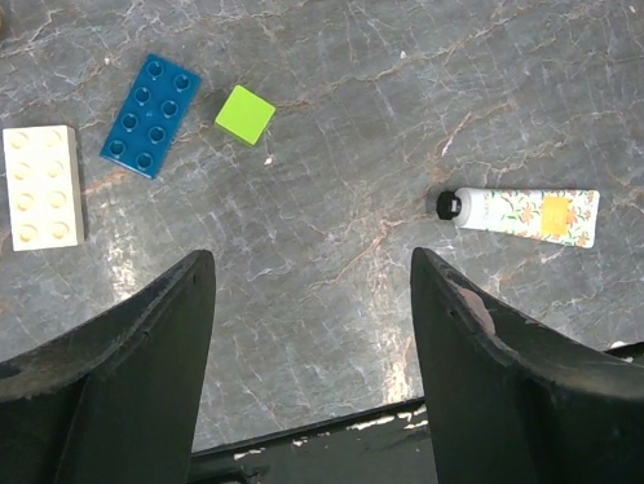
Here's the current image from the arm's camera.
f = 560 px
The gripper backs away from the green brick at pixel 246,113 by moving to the right.
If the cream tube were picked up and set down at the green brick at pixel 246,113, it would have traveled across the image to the left.
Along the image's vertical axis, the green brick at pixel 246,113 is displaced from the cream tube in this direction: up.
